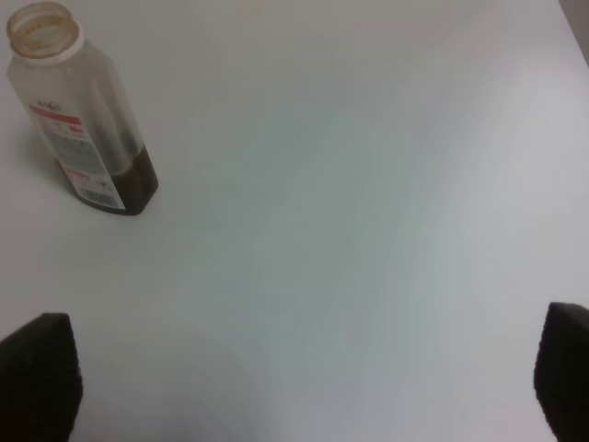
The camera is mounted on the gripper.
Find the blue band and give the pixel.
No blue band in view.
